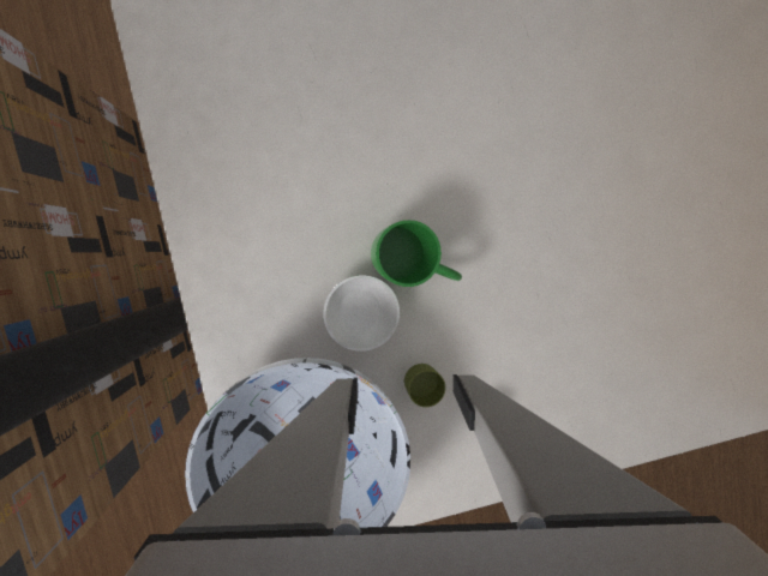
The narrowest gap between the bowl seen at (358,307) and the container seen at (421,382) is 2 inches.
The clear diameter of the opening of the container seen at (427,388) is 2 inches.
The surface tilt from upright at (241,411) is 39°.
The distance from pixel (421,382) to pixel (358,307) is 5 inches.
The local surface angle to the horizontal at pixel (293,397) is 0°.
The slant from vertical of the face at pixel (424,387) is 90°.
